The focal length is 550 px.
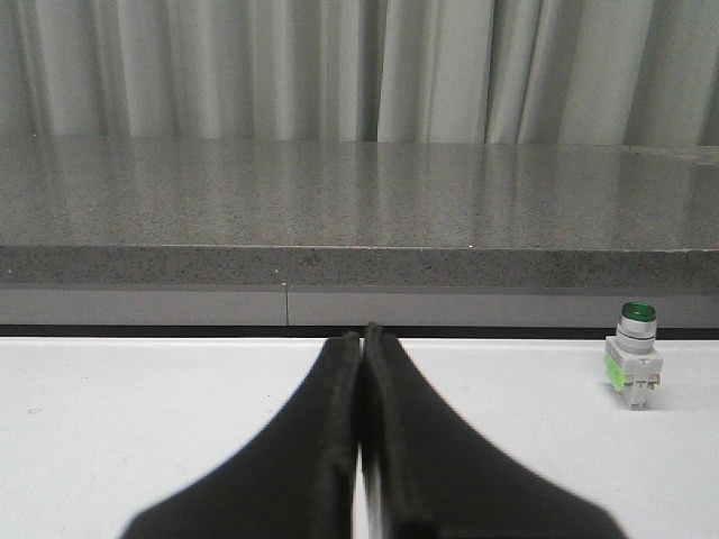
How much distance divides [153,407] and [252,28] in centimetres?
81.8

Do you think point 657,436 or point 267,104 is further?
point 267,104

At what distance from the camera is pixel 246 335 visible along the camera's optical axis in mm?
553

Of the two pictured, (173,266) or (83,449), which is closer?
(83,449)

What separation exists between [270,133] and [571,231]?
72.6cm

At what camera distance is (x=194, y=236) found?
53.1 cm

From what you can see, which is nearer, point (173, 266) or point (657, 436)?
point (657, 436)

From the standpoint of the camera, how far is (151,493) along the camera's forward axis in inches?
13.90

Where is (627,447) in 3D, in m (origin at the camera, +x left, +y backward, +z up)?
(-0.191, -0.397, -0.145)

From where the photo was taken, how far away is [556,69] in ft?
3.562

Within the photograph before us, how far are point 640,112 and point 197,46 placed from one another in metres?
0.893

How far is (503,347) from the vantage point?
52.7 centimetres

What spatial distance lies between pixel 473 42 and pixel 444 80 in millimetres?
84

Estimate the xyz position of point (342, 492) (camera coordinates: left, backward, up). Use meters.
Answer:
(0.002, -0.072, -0.032)

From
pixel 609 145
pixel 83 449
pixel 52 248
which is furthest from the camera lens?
pixel 609 145

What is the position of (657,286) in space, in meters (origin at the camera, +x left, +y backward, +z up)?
(-0.278, -0.520, -0.040)

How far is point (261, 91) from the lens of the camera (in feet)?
3.589

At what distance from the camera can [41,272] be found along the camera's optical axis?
1.687 ft

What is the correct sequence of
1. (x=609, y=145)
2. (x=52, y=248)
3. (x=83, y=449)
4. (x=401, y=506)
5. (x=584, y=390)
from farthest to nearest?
1. (x=609, y=145)
2. (x=52, y=248)
3. (x=584, y=390)
4. (x=83, y=449)
5. (x=401, y=506)

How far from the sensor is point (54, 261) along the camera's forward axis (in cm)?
50.9

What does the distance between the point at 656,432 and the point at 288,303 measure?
12.84 inches

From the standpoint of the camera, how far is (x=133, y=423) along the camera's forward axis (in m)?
0.417

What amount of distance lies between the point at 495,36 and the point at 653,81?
0.352m
